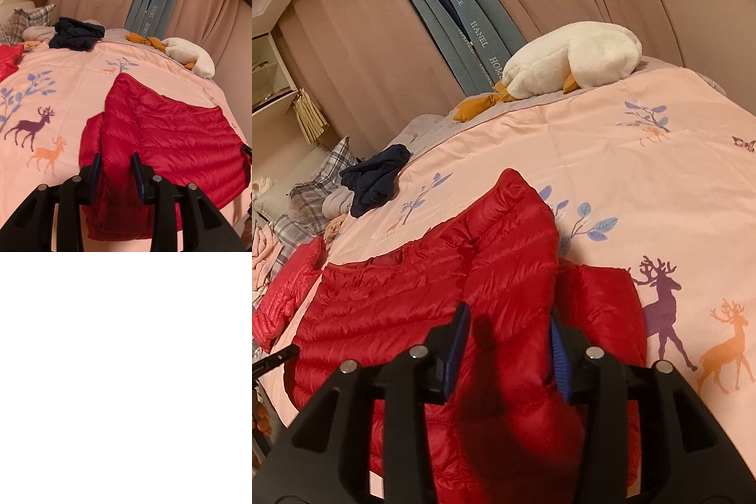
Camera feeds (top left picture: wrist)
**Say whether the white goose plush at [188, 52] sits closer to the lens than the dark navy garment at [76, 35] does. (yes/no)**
no

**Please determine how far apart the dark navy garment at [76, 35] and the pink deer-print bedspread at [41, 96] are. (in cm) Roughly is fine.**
~44 cm

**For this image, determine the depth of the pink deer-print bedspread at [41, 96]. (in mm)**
~240 mm

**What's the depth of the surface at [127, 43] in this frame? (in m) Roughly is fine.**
~0.62 m

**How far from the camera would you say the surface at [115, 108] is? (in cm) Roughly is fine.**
~17 cm

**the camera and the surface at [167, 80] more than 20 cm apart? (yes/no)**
yes

